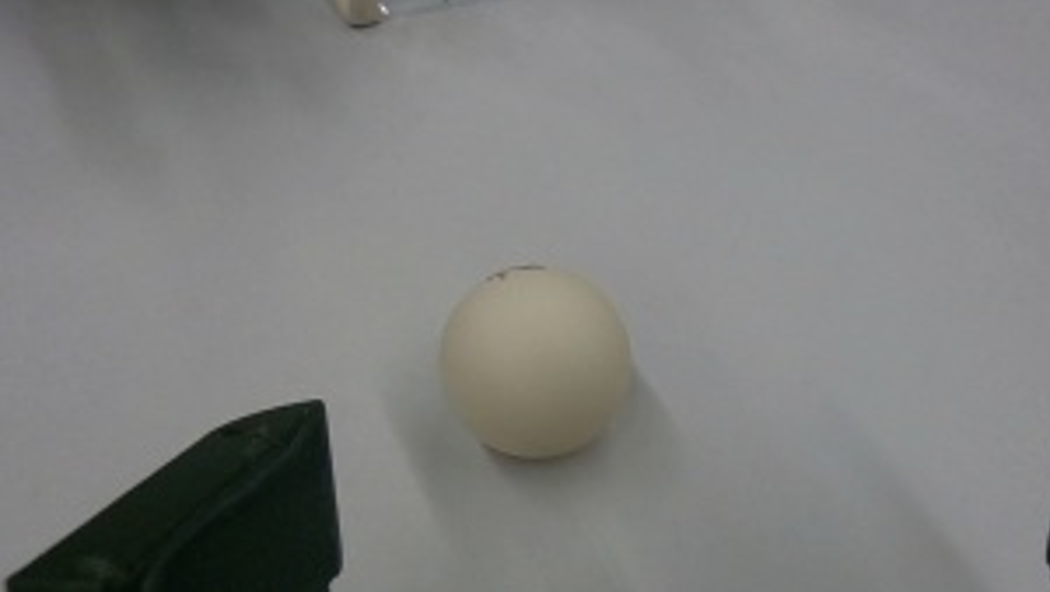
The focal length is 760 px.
What would you say the width of the white ping-pong ball at [533, 359] is? Tell me briefly. -> It's about 3.8 cm across.
